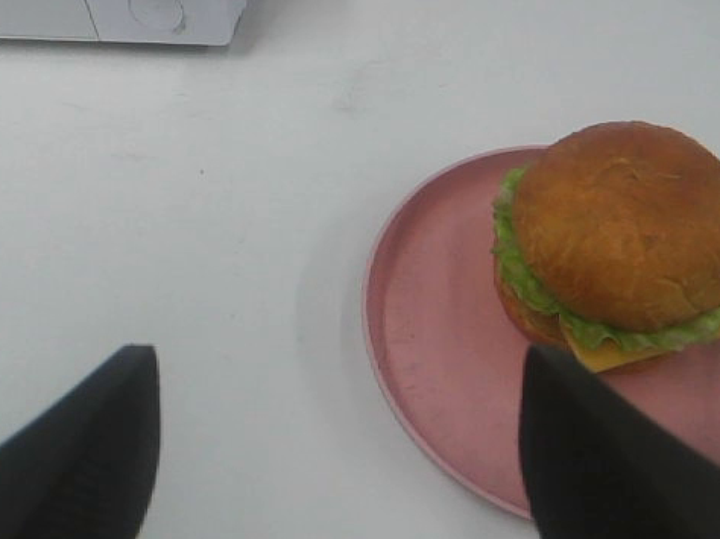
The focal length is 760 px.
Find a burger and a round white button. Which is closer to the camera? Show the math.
Burger: at (623, 245), depth: about 30.3 cm
Round white button: at (154, 8), depth: about 50.0 cm
Depths: 30.3 < 50.0
Closer: burger
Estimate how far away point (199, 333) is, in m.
0.39
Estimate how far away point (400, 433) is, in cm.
35.5
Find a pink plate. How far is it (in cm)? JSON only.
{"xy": [444, 343], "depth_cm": 37.5}
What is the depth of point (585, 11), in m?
0.56
